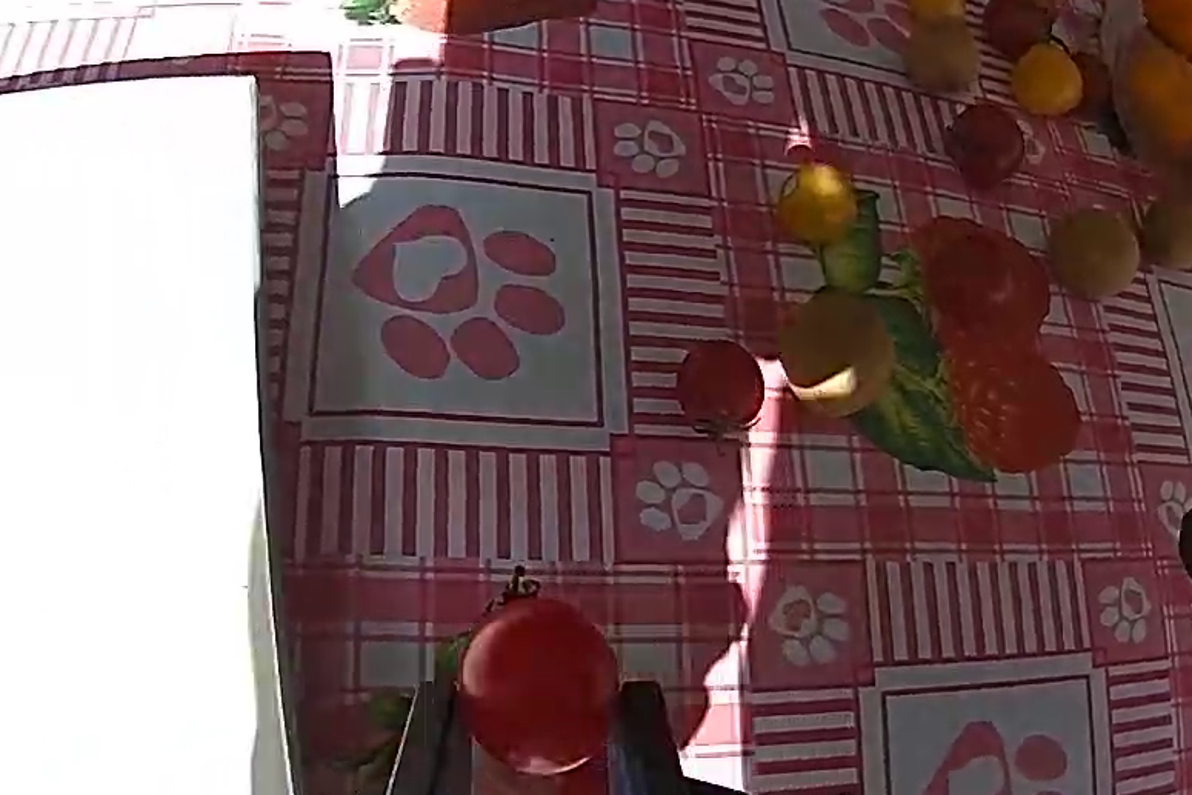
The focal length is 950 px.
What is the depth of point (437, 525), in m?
0.195
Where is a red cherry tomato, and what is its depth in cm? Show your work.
Location: (534, 669)
Edge pixels: (518, 769), (556, 599)
Size in the image = √((556 - 518)² + (769 - 599)²) = 174 px
True size ≈ 2.3 cm
Depth = focal length × true size / size in the image = 950 × 2.3 / 174 = 12.6 cm
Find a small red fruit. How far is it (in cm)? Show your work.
Location: (714, 379)
Edge pixels: (721, 340), (721, 434)
Size in the image = 434 - 340 = 94 px
True size ≈ 2.1 cm
Depth = focal length × true size / size in the image = 950 × 2.1 / 94 = 21.2 cm
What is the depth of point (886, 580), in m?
0.208
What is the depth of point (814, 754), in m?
0.193
